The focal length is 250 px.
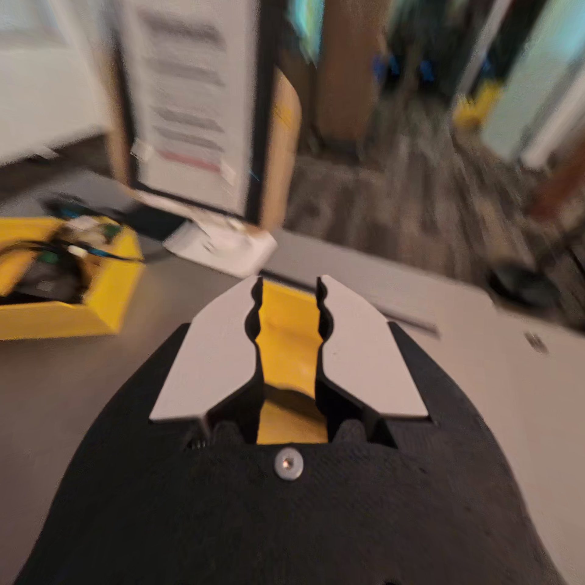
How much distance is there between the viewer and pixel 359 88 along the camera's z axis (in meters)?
2.38

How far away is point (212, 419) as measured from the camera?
2.51 inches

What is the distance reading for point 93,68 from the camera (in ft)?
8.44

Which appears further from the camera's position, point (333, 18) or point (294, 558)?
point (333, 18)

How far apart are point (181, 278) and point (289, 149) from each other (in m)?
0.34

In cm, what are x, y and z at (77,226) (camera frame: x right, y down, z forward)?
(-35.4, -10.8, 40.3)

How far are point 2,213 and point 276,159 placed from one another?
74.7cm

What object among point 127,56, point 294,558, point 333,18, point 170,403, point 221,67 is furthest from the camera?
point 333,18

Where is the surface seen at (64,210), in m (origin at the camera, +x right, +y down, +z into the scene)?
(-0.538, -0.194, 0.580)

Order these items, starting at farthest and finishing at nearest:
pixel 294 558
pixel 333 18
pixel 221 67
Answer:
pixel 333 18, pixel 221 67, pixel 294 558

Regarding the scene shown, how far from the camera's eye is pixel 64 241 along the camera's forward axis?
42.0cm

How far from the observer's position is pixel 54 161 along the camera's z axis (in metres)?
2.34

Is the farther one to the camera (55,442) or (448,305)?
(448,305)

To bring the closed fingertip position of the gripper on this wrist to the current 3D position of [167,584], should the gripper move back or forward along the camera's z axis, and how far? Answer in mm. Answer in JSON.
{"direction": "back", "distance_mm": 108}

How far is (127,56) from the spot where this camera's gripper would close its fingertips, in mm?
489

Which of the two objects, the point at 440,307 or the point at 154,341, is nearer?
the point at 154,341

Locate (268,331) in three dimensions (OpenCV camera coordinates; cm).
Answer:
(-4.4, 7.3, 46.2)

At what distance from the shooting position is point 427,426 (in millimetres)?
61

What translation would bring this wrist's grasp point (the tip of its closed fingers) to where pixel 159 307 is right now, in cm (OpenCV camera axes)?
(-25.8, 3.6, 33.3)

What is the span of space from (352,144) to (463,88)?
1608mm

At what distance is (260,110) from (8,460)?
1.874 ft

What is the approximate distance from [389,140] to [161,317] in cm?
398.4

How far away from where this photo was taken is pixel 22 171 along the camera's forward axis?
2.17 metres

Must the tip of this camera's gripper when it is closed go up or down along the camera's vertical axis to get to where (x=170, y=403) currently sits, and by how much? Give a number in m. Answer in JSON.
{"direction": "down", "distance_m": 0.037}

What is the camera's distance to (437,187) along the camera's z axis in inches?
100.77

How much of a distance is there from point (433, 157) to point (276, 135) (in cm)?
362.6

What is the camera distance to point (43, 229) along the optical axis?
0.47 m
